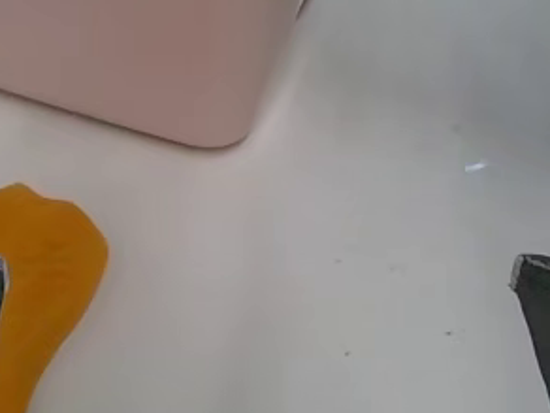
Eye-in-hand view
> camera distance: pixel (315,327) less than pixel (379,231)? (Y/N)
Y
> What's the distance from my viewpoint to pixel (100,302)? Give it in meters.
0.286
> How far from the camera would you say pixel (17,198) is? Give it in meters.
0.308
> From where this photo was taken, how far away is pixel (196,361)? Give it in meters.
0.274
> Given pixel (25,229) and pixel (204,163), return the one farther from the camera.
pixel (204,163)
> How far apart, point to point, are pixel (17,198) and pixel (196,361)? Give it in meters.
0.107
